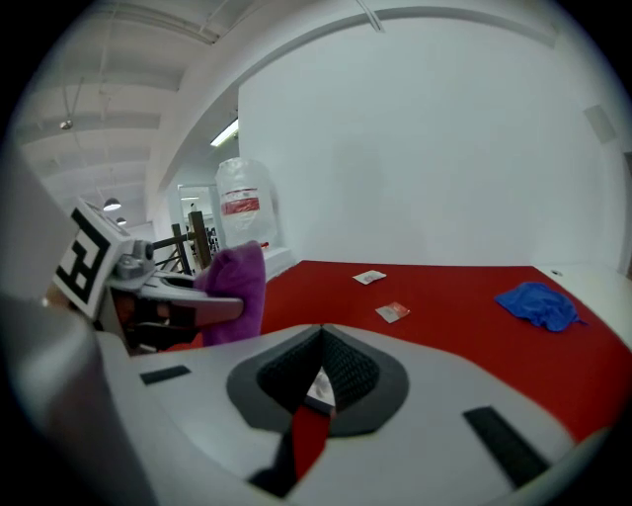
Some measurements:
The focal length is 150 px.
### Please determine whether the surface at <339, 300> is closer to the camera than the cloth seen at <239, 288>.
no

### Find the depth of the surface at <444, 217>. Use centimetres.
47 cm

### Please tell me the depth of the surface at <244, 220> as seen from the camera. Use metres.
0.63 m

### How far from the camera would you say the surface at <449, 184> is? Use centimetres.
43 cm

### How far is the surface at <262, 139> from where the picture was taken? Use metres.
0.76 m

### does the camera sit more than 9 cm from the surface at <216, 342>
yes

